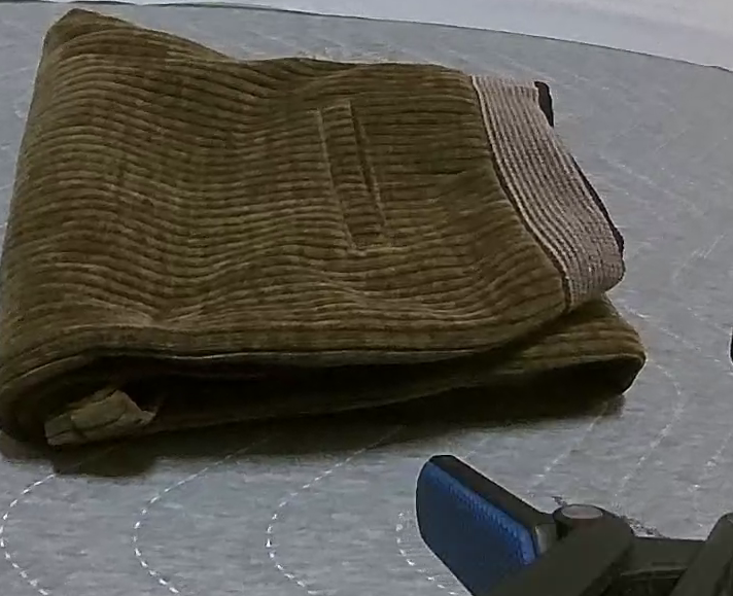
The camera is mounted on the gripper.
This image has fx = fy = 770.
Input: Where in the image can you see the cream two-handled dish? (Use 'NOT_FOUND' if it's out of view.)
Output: NOT_FOUND
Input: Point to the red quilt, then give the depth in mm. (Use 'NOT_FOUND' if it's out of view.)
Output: NOT_FOUND
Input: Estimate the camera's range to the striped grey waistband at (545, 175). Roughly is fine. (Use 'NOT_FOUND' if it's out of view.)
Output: around 371 mm
